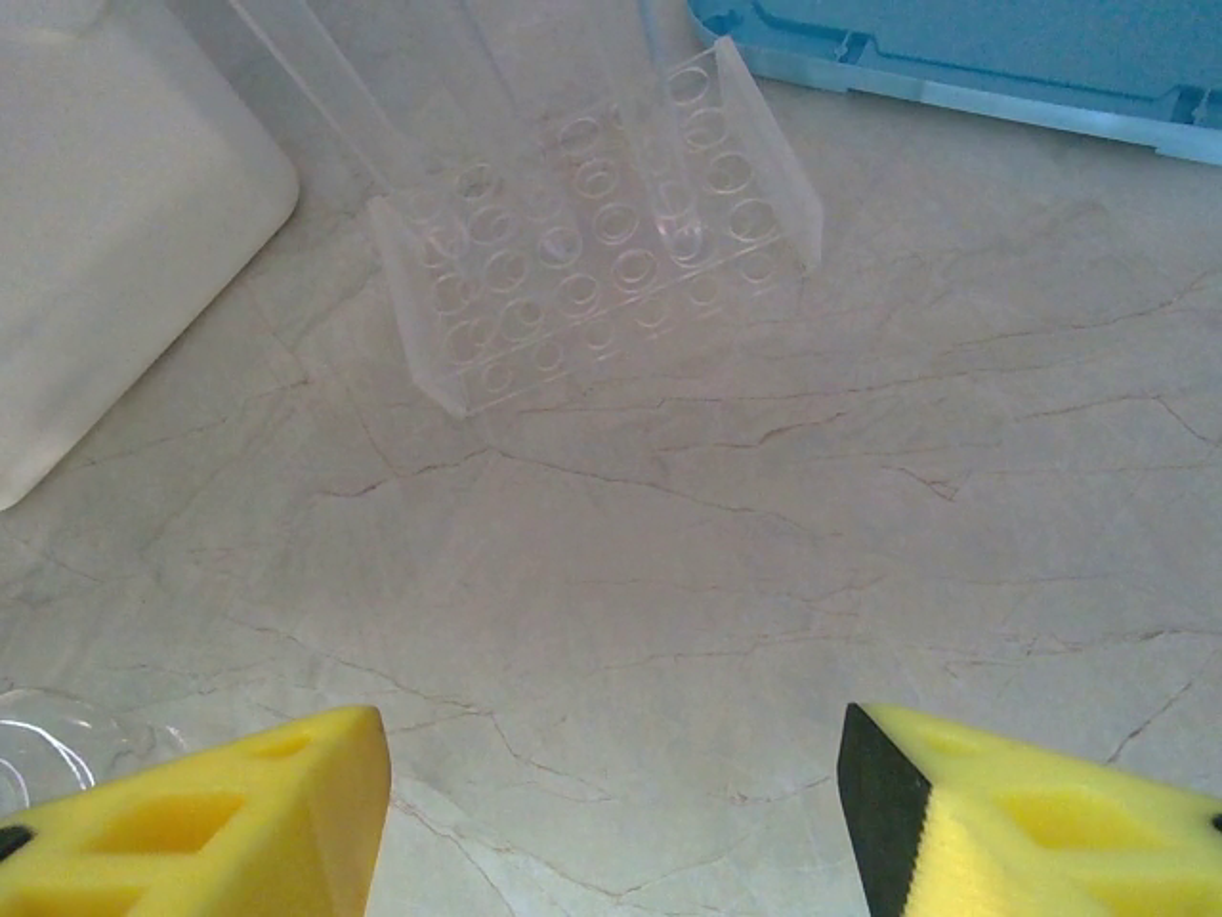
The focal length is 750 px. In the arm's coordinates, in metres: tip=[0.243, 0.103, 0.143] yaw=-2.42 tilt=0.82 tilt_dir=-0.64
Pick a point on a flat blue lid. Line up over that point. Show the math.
Flat blue lid: at (955, 58)
Going straight down, the gripper lands at: (711, 734)
Gap right in the picture ≈ 0.096 m
Gap up in the picture ≈ 0.217 m
Picture right, in the arm's axes = (cos(yaw), sin(yaw)) = (cos(-2.42), sin(-2.42)) = (-0.751, -0.661)
Picture up, in the arm's axes = (-sin(yaw), cos(yaw)) = (0.661, -0.751)
Move = gap right * picture right + gap up * picture up = 0.096 * (-0.751, -0.661) + 0.217 * (0.661, -0.751) = (0.071, -0.226) m
New position = tip + move = (0.243, 0.103) + (0.071, -0.226) = (0.314, -0.123) m
Length of the move = sqrt(0.071^2 + (-0.226)^2) = 0.237 m
Already lined up (within 0.02 m)? 0.237 >= 0.02, so no
